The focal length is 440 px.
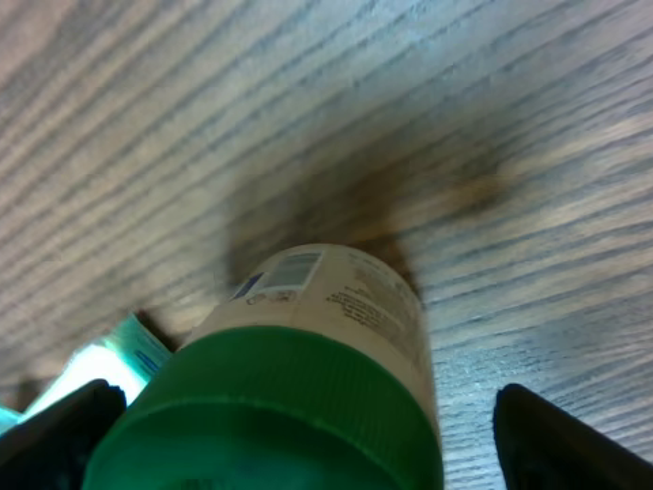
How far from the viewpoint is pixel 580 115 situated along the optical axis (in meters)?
0.123

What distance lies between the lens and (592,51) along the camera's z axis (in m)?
0.118

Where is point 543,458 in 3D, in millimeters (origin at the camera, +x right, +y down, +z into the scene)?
(38, 37, 77)

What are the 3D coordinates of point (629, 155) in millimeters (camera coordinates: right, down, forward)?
(85, -25, 124)

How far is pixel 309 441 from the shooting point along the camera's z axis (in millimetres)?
64

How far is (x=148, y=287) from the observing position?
0.161 m

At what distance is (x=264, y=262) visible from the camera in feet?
0.484

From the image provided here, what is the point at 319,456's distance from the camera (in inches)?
2.54

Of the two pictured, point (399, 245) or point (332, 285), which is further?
point (399, 245)

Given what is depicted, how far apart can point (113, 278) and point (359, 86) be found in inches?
4.40

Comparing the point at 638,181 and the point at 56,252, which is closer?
the point at 638,181

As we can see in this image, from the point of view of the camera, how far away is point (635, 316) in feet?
0.446

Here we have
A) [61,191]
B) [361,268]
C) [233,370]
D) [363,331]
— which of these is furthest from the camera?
[61,191]

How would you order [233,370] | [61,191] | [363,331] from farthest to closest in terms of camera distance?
[61,191]
[363,331]
[233,370]

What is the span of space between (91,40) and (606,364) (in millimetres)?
195

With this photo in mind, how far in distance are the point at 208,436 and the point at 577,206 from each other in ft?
0.388

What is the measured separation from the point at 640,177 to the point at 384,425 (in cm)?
10.8

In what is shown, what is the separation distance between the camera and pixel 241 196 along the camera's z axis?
14.5 cm

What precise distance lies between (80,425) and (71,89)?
0.114m

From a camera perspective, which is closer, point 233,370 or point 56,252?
point 233,370

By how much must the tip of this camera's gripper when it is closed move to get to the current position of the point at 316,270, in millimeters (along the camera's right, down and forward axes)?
(-1, -28, 19)

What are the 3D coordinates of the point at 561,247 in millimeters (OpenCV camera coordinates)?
(71, 1, 134)

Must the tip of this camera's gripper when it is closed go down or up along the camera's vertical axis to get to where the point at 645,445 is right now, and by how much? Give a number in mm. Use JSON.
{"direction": "down", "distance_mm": 32}

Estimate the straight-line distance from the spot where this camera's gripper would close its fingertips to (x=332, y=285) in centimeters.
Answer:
2.7

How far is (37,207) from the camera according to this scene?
0.522ft

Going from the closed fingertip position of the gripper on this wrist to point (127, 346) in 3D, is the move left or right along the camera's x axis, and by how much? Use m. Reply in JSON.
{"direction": "left", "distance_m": 0.065}
